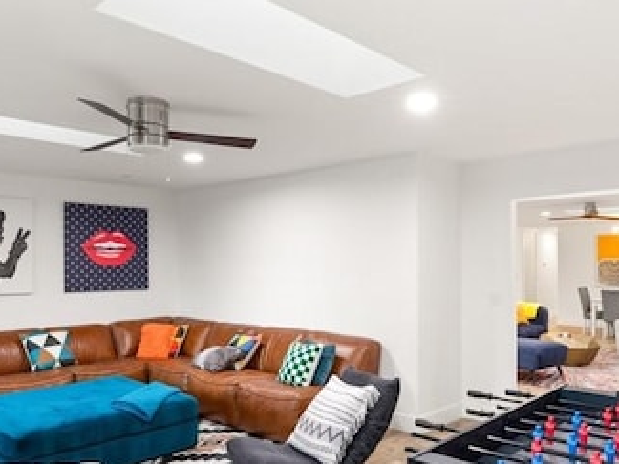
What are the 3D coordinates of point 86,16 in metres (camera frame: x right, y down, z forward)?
(-0.88, -0.84, 2.36)

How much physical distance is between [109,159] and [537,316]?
612cm

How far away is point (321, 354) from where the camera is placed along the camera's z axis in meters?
4.74

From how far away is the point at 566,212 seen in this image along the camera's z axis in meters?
9.28

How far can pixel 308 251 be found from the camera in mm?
5644

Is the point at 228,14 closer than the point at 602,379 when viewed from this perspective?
Yes

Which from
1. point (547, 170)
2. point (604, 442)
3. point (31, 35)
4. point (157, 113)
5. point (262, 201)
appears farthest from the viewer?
point (262, 201)

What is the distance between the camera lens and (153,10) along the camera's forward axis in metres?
2.44

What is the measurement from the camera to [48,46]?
2674 millimetres

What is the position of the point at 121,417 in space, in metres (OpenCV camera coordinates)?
(-1.32, 1.31, 3.91)

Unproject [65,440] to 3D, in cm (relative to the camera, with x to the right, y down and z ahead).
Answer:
(-160, 138, 366)

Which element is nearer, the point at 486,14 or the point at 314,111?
the point at 486,14

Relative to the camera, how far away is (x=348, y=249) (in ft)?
17.4

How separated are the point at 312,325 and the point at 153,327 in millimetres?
1976

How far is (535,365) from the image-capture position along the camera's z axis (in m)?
6.45

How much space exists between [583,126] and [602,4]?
6.44 feet

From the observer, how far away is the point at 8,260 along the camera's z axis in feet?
19.4

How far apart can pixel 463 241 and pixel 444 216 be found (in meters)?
0.38

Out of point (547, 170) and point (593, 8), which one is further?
point (547, 170)

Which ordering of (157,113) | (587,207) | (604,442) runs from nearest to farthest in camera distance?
1. (604,442)
2. (157,113)
3. (587,207)

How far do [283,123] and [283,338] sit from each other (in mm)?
2301

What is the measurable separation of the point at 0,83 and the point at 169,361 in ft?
11.6

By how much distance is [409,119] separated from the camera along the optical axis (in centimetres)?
382
